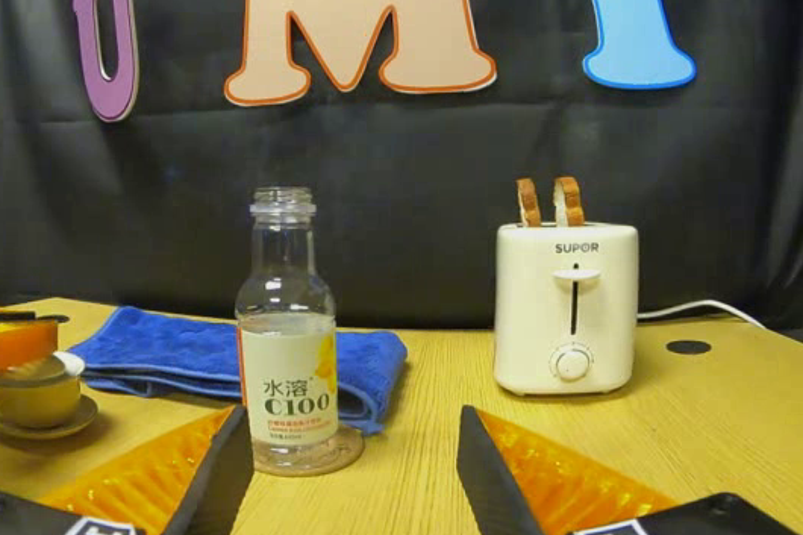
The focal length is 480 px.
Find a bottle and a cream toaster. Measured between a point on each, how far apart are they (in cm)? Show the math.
Bottle: pixel (287, 331), depth ≈ 27.2 cm
Cream toaster: pixel (565, 308), depth ≈ 36.2 cm
Difference in the image plane ≈ 20.8 cm
Depth difference = 36.2 - 27.2 = 9.0 cm
Total distance = √(difference in the image plane² + depth difference²) = √(20.8² + 9.0²) = 22.7 cm
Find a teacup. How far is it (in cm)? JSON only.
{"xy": [34, 394], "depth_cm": 24.6}
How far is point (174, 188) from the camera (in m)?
0.685
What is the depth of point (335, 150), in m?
0.629
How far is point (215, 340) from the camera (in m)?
0.480
